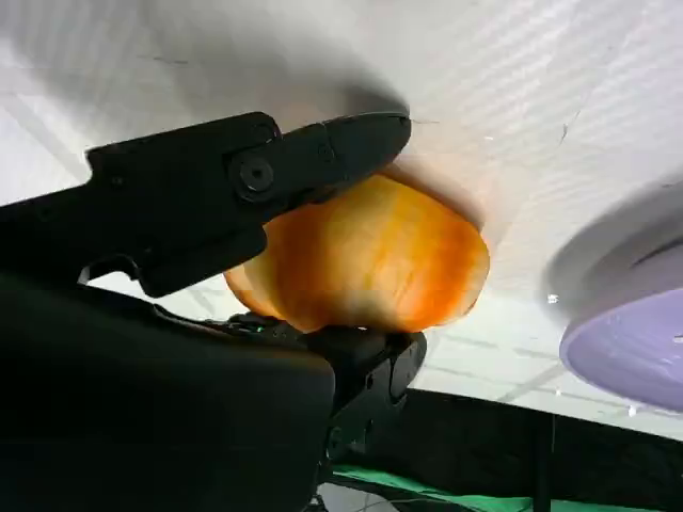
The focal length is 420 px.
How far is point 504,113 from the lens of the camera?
10.2cm

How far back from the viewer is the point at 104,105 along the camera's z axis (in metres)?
0.13

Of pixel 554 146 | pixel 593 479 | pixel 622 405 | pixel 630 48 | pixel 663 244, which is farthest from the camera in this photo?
pixel 593 479

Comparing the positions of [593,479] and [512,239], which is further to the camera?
[593,479]

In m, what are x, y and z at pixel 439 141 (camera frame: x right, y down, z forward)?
(0.027, -0.033, 0.115)

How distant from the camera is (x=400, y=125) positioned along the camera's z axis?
0.10 meters

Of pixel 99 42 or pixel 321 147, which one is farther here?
pixel 99 42

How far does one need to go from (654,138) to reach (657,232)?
43 millimetres

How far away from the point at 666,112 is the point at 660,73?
12 millimetres

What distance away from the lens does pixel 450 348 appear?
0.918 feet

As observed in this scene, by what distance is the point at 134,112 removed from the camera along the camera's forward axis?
0.433 ft

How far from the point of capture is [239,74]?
0.358ft

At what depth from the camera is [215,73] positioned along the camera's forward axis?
0.11 m

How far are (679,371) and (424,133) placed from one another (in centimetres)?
18.4

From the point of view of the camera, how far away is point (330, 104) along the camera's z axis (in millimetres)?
111

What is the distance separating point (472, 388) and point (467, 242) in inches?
10.97

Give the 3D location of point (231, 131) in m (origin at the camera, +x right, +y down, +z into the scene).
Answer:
(-0.020, -0.024, 0.077)

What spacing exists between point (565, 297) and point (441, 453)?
21.57 inches

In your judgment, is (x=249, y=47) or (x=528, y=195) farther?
(x=528, y=195)

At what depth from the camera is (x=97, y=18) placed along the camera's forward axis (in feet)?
0.34

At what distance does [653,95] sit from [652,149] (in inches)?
0.70

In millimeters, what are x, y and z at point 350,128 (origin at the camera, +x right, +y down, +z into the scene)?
(2, -28, 90)

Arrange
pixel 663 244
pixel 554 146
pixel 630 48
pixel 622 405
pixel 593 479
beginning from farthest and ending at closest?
pixel 593 479, pixel 622 405, pixel 663 244, pixel 554 146, pixel 630 48
